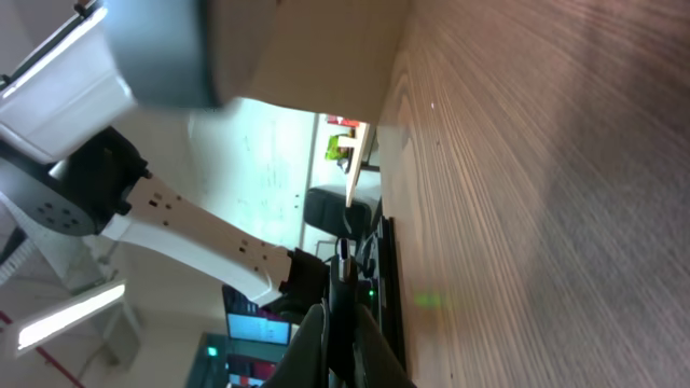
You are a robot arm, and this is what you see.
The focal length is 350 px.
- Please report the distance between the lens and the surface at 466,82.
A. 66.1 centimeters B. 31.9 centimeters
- B.
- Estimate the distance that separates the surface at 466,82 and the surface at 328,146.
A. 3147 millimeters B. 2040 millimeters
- B.
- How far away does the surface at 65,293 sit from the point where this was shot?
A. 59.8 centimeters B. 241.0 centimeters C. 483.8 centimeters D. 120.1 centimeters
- B.
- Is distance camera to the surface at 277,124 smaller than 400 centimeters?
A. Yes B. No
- A.
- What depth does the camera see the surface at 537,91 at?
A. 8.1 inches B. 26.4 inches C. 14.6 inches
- A.
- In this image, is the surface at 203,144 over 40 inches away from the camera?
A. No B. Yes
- B.
